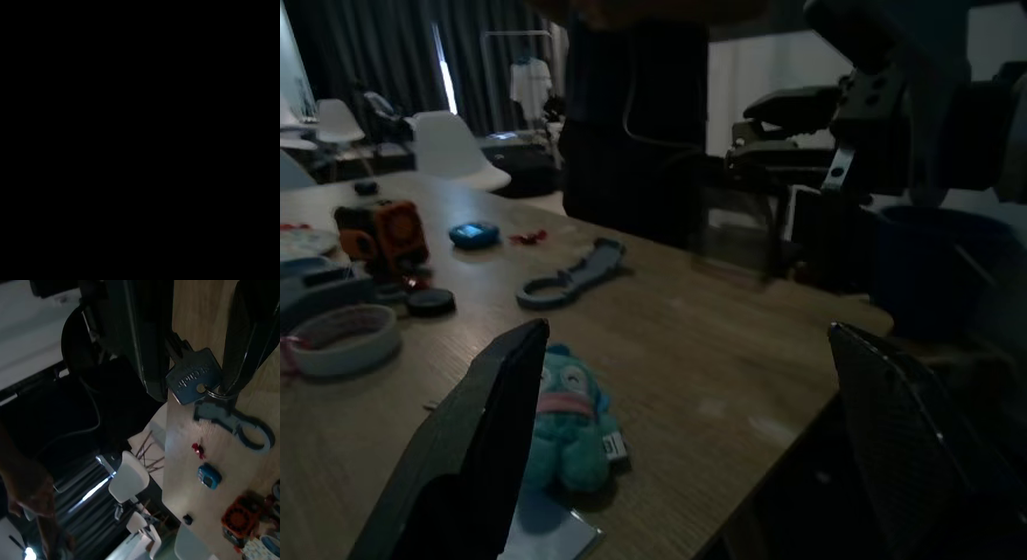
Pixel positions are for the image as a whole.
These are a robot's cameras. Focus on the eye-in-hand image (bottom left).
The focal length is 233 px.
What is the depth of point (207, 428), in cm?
45.6
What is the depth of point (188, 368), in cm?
9.9
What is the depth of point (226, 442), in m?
0.441
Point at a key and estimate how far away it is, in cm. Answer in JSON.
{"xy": [191, 380], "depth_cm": 10.2}
